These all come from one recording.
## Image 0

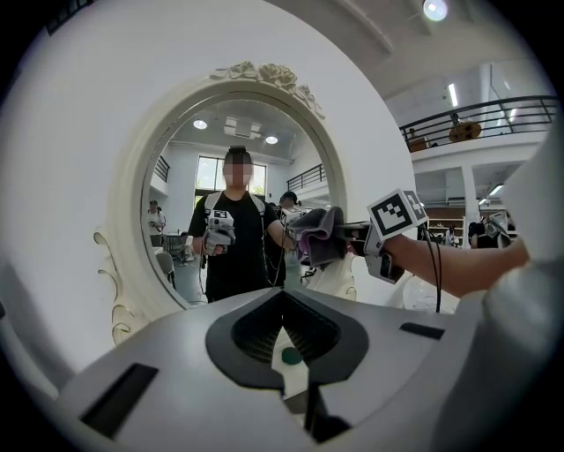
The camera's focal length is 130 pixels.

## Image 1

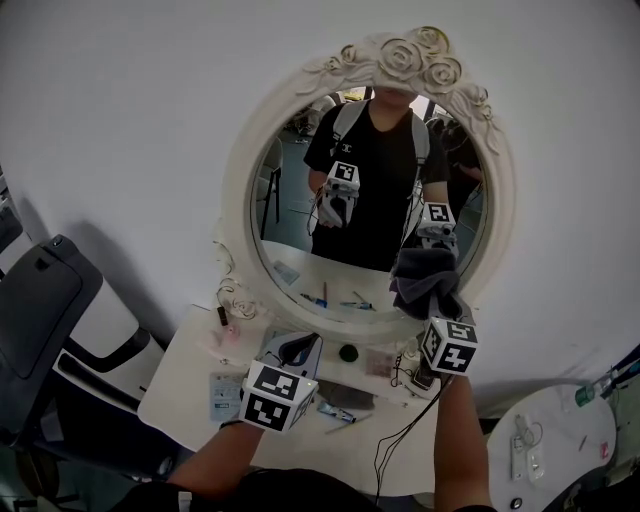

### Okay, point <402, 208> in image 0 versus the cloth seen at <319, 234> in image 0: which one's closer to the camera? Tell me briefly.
Looks like point <402, 208> in image 0.

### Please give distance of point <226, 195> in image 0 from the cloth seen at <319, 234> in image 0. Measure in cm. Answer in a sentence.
It comes to 68.4 cm.

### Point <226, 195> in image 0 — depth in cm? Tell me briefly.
About 78.5 cm from the camera.

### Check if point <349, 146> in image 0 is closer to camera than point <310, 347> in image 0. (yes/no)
no

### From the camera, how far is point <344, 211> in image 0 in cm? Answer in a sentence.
That's 35.1 cm.

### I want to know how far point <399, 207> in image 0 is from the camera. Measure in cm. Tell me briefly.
16.3 cm or so.

